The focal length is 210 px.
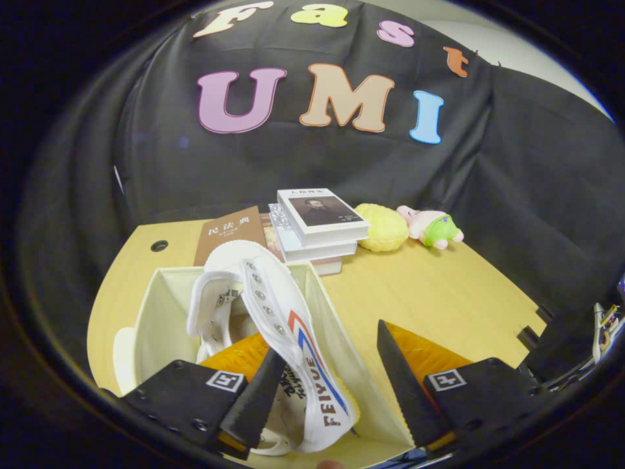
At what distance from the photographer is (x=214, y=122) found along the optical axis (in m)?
0.620

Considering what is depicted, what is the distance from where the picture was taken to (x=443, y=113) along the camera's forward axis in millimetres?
723

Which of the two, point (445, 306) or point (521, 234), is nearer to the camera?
point (445, 306)

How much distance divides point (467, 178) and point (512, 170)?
308 millimetres

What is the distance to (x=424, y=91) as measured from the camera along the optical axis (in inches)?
25.54

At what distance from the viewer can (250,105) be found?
2.010ft

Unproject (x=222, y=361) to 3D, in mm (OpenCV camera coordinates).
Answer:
(-51, 75, 87)

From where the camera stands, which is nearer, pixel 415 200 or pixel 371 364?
pixel 371 364

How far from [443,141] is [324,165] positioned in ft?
2.038

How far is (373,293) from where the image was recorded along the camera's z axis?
0.439 meters

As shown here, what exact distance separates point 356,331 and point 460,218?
116.0 centimetres

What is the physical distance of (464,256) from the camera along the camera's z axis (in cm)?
56.0

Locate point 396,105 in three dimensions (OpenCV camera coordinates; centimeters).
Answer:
(32.9, -63.4, 69.2)

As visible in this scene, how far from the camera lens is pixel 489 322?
32.2 cm

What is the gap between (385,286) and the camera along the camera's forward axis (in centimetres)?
45.8

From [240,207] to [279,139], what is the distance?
13.60 inches

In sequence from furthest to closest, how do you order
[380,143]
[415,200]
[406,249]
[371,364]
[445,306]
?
[415,200]
[380,143]
[406,249]
[445,306]
[371,364]

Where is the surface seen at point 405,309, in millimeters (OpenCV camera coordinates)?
(192, 180, 392)

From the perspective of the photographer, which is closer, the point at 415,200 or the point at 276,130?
the point at 276,130

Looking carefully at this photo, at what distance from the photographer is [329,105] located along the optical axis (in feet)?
2.194

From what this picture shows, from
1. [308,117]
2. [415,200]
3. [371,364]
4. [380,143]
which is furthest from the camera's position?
[415,200]

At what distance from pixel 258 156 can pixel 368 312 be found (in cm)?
70.3

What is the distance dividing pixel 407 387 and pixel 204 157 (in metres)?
0.882
